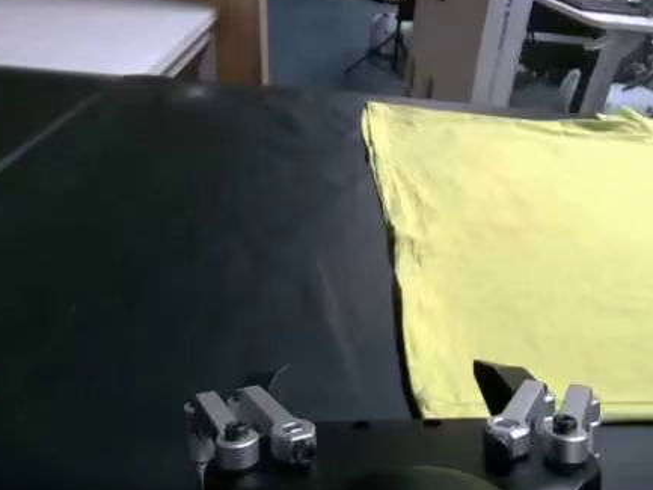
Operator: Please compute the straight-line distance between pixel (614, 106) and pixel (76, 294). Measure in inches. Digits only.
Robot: 115.0
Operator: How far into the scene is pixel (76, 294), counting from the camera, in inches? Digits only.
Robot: 13.1
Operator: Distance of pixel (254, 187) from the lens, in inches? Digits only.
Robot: 18.2
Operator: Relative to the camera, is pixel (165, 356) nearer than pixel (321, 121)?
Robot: yes
